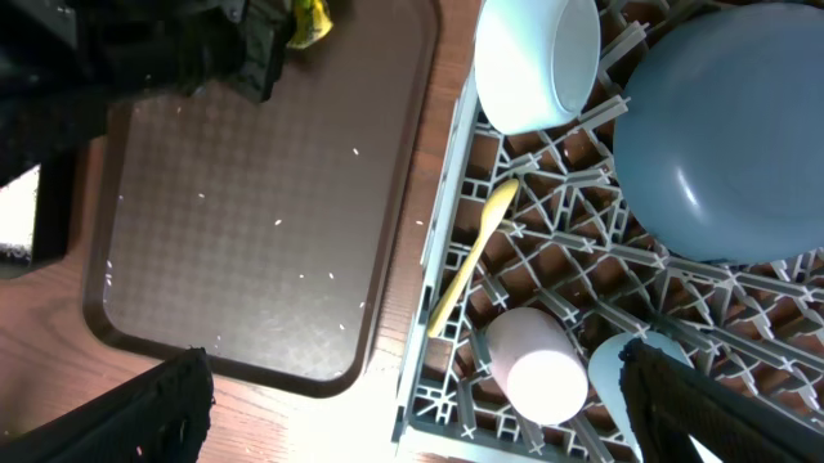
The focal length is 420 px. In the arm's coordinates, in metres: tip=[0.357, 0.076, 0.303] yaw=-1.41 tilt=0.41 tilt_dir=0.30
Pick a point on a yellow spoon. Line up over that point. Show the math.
Yellow spoon: pixel (502, 197)
Going straight down, the gripper lands at: (427, 270)
Error right in the image ≈ 0.063 m
Error up in the image ≈ 0.057 m
Image right, in the arm's axes = (cos(yaw), sin(yaw)) = (cos(-1.41), sin(-1.41)) = (0.160, -0.987)
Image up, in the arm's axes = (-sin(yaw), cos(yaw)) = (0.987, 0.160)
Move = error right × image right + error up × image up = 0.063 × (0.160, -0.987) + 0.057 × (0.987, 0.160) = (0.066, -0.053) m
Target = tip + move = (0.357, 0.076) + (0.066, -0.053) = (0.423, 0.023) m
Distance to move = √(0.066² + (-0.053)²) = 0.085 m
Lined up to begin with (within 0.02 m)? 0.085 ≥ 0.02, so no
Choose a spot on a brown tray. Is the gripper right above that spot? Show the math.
Brown tray: pixel (250, 210)
Going straight down, the gripper lands at: (427, 270)
Error right in the image ≈ -0.177 m
Error up in the image ≈ 0.046 m
Image right, in the arm's axes = (cos(yaw), sin(yaw)) = (cos(-1.41), sin(-1.41)) = (0.160, -0.987)
Image up, in the arm's axes = (-sin(yaw), cos(yaw)) = (0.987, 0.160)
Move = error right × image right + error up × image up = -0.177 × (0.160, -0.987) + 0.046 × (0.987, 0.160) = (0.017, 0.182) m
Target = tip + move = (0.357, 0.076) + (0.017, 0.182) = (0.374, 0.258) m
Distance to move = √(0.017² + 0.182²) = 0.183 m
Lined up (within 0.02 m)? 0.183 ≥ 0.02, so no
